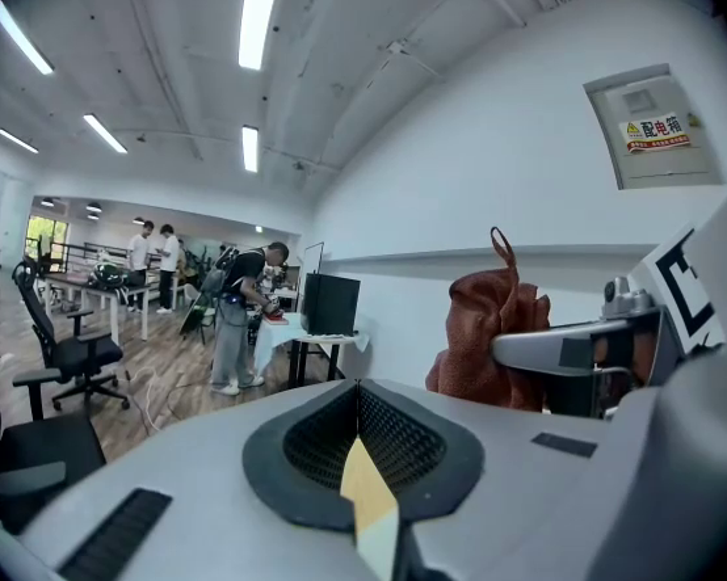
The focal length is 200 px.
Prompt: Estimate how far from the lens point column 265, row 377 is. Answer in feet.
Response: Maybe 6.6 feet.

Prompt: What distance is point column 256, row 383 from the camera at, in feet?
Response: Approximately 6.0 feet.

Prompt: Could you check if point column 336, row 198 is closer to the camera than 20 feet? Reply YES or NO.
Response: YES

